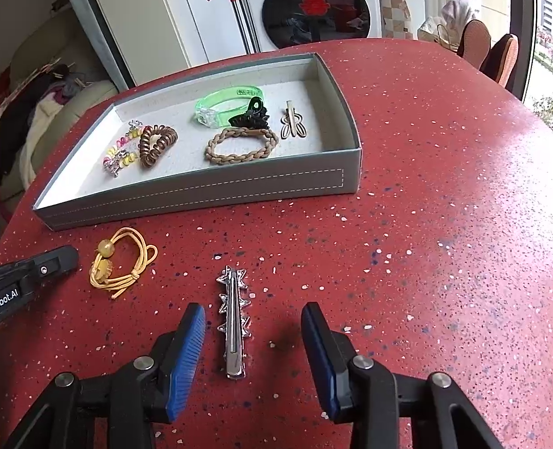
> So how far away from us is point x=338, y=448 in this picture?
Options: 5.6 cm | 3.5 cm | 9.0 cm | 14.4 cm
9.0 cm
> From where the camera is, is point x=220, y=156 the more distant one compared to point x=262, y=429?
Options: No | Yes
Yes
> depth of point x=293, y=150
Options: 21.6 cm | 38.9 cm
21.6 cm
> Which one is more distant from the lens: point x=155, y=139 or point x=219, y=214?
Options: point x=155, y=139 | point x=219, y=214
point x=155, y=139
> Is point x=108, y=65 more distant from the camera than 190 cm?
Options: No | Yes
No
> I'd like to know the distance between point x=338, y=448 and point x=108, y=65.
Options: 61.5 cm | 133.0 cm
133.0 cm
